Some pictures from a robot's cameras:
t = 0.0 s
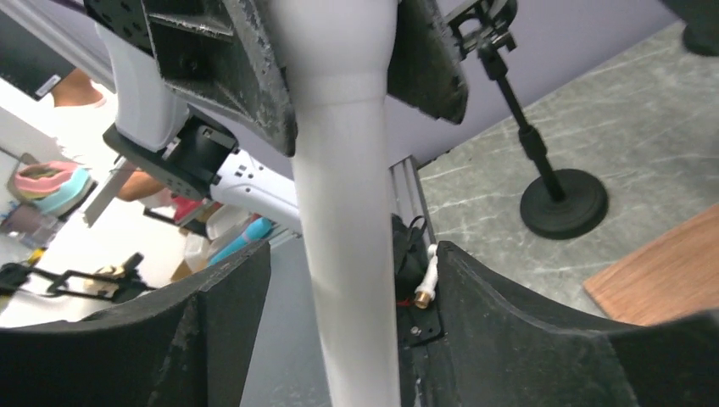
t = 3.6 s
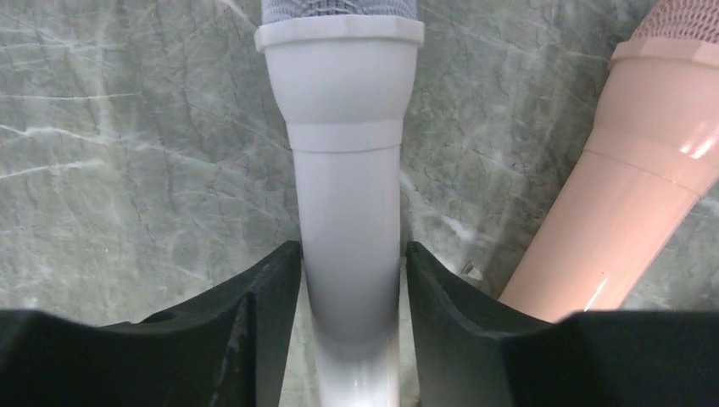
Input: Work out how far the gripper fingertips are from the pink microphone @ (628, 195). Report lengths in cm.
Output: 9.6 cm
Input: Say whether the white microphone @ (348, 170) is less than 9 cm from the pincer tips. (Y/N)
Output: Y
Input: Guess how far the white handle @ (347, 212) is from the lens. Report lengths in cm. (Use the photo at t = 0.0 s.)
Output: 12.5 cm
